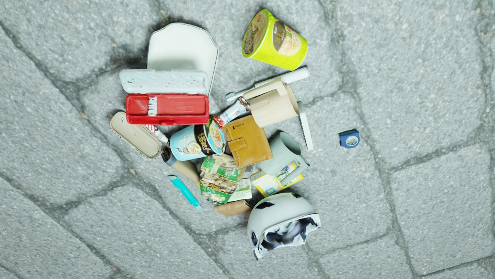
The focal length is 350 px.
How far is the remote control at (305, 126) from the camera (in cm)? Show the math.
Opposite edges: (299, 101), (310, 150)
True size across the view: about 13.7 cm
Size in pixels = sqrt((310 - 299)^2 + (150 - 101)^2) = 50 px
Depth = focal length * true size / size in pixels = 350 * 13.7 / 50 = 95.9 cm
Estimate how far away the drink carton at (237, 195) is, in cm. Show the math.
Opposite edges: (213, 200), (251, 192)
True size across the view: about 12.0 cm
Size in pixels = sqrt((251 - 213)^2 + (200 - 192)^2) = 39 px
Depth = focal length * true size / size in pixels = 350 * 12.0 / 39 = 107.7 cm
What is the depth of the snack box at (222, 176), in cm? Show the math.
Opposite edges: (230, 155), (207, 197)
True size across the view: about 13.6 cm
Size in pixels = sqrt((230 - 207)^2 + (197 - 155)^2) = 48 px
Depth = focal length * true size / size in pixels = 350 * 13.6 / 48 = 99.2 cm
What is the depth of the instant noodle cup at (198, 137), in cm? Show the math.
Opposite edges: (171, 152), (224, 133)
True size across the view: about 15.0 cm
Size in pixels = sqrt((224 - 171)^2 + (152 - 133)^2) = 56 px
Depth = focal length * true size / size in pixels = 350 * 15.0 / 56 = 93.8 cm
